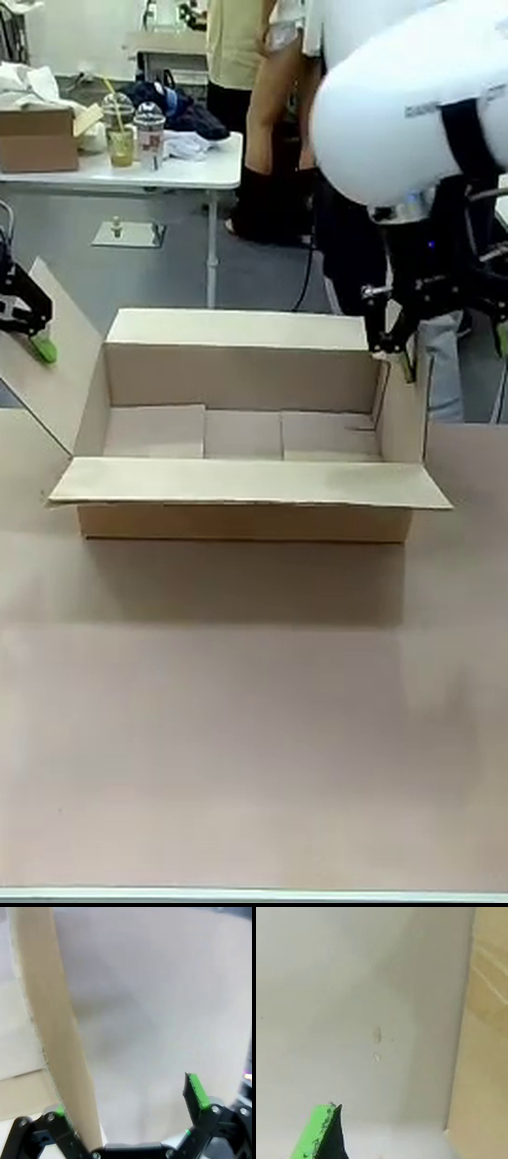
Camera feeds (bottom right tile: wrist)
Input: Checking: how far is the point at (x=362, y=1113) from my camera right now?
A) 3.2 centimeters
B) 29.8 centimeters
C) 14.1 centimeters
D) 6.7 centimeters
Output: B)
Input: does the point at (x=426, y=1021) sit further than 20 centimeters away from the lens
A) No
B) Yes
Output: B)
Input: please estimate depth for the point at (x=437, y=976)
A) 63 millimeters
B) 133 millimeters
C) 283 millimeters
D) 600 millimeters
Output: C)
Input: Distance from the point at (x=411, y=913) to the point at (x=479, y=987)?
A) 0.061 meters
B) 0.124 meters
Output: A)
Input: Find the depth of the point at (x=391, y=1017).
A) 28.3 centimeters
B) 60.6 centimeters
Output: A)
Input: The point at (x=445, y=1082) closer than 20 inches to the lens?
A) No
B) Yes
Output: B)
